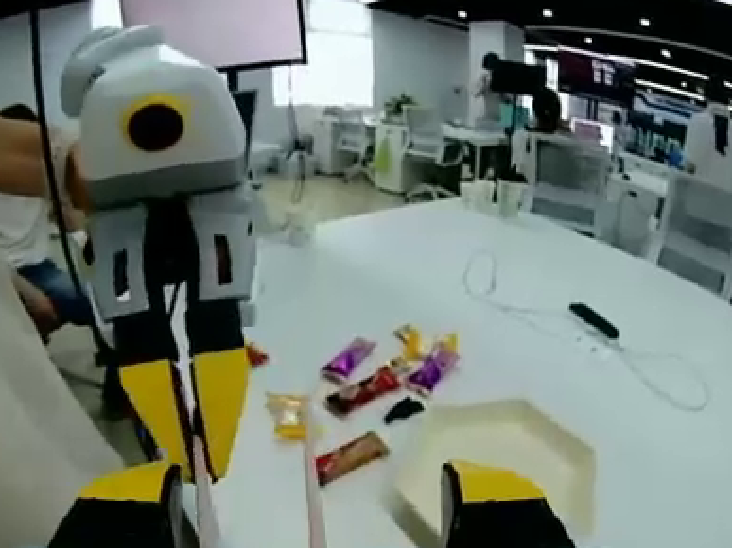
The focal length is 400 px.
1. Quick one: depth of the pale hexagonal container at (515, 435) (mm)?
413
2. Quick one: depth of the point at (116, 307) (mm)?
138
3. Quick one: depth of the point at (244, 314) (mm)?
157
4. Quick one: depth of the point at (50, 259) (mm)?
1124
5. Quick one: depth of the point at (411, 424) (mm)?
435
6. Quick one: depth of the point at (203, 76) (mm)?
134
